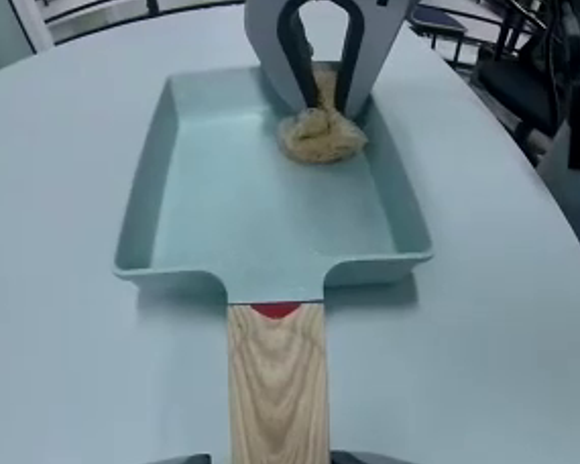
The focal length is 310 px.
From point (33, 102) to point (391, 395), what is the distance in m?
0.446

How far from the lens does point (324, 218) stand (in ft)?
0.623

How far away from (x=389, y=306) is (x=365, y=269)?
0.025 metres

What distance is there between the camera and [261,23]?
185 mm

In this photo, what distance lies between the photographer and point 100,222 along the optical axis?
179mm

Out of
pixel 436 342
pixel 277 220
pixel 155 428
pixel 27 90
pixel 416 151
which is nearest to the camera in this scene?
pixel 155 428

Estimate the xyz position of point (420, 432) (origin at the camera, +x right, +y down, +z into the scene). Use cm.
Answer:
(6.0, 8.6, 11.1)

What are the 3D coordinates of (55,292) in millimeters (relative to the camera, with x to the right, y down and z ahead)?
(-135, 29, 146)

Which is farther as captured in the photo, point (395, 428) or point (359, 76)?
point (359, 76)

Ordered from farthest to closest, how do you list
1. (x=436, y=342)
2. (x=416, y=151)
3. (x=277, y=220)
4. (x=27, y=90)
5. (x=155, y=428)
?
(x=27, y=90), (x=416, y=151), (x=277, y=220), (x=436, y=342), (x=155, y=428)

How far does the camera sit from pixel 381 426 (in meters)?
0.113

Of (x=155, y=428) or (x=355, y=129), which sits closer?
(x=155, y=428)

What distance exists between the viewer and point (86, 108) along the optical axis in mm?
267

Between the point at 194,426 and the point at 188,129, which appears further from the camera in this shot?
the point at 188,129

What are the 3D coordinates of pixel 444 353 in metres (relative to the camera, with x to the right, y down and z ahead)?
(0.077, 0.056, 0.134)

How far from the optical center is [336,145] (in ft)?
0.694

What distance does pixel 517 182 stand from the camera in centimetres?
22.5

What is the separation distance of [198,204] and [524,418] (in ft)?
0.731

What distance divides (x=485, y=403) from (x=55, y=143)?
36.4cm

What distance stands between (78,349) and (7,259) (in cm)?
9.9

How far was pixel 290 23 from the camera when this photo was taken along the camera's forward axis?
0.611 feet

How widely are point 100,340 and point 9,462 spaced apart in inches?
3.18

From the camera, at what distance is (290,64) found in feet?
0.664
